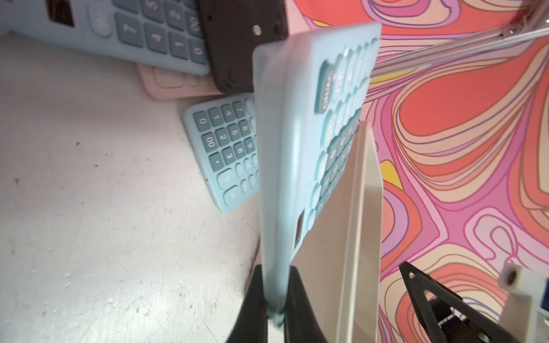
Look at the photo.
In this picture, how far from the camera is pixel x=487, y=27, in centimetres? Approx. 49.2 centimetres
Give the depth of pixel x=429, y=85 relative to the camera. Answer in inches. Approx. 22.5 inches
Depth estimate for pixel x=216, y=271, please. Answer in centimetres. Approx. 22.8 centimetres
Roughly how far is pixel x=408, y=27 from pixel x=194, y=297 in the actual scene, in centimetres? Approx. 71.4 centimetres
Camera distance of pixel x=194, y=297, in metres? Approx. 0.204 metres
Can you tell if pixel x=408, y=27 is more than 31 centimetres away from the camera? Yes
